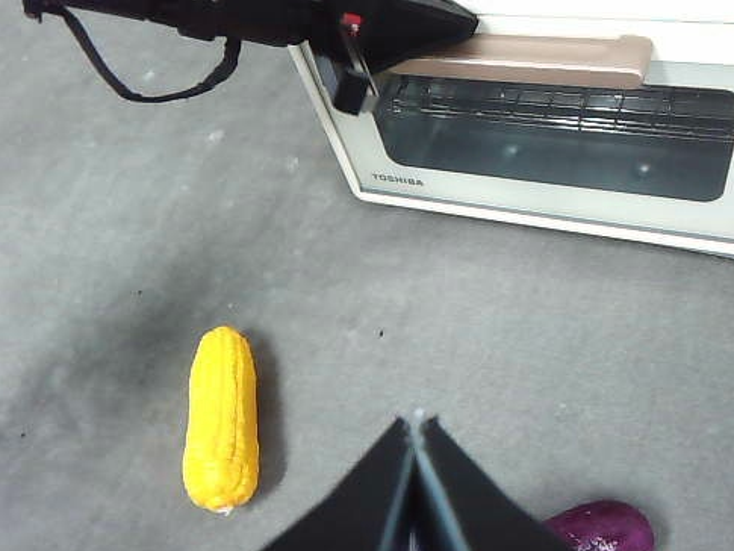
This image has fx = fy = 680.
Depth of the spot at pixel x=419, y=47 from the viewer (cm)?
Approximately 35.5 centimeters.
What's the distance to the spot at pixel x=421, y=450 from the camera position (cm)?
Somewhere near 11.1 centimeters.
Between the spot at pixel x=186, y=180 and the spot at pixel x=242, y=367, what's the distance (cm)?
roughly 23.5 centimeters
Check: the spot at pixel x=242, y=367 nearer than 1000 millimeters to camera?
yes
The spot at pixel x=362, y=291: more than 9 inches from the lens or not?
yes
